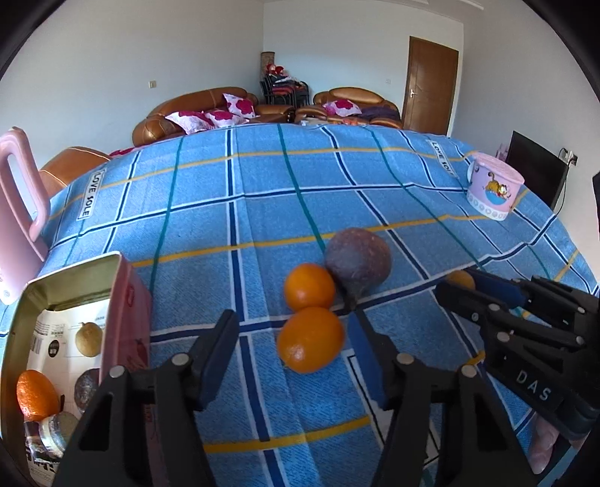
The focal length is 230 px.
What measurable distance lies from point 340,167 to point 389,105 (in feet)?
11.94

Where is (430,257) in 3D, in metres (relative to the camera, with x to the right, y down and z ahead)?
(0.133, 0.001, 0.194)

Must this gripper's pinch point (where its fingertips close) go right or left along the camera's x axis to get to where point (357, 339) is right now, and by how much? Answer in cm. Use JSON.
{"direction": "right", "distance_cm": 2.8}

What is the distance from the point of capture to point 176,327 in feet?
0.47

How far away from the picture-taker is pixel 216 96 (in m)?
2.29

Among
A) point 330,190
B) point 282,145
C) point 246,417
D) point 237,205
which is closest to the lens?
point 246,417

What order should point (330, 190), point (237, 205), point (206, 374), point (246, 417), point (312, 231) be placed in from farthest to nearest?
point (330, 190), point (237, 205), point (312, 231), point (246, 417), point (206, 374)

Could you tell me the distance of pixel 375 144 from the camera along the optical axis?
12.77 inches

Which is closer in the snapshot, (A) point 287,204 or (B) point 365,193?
(A) point 287,204

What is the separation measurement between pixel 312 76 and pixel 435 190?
4159mm

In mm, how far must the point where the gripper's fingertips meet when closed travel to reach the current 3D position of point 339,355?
40

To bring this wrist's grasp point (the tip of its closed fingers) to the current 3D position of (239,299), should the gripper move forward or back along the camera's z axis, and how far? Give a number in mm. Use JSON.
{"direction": "forward", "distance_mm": 32}

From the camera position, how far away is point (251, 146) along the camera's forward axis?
29.7cm

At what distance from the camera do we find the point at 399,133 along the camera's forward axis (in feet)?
1.15

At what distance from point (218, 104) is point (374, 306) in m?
3.03

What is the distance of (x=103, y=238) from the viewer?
0.682 ft

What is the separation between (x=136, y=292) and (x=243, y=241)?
105mm

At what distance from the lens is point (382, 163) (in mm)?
315

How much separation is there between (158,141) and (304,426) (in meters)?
2.37

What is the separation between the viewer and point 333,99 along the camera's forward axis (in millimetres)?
2945

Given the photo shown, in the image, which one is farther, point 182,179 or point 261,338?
point 182,179

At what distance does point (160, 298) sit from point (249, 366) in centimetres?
9.3

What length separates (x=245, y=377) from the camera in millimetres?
121

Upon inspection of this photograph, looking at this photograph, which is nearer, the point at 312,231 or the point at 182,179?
the point at 312,231

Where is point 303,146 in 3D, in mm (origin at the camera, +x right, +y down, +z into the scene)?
(14, -160, 307)

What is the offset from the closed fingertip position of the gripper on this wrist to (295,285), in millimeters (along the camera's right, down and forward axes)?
(2, -17, 10)

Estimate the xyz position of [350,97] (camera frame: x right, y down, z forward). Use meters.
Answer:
(0.894, -2.480, 2.871)
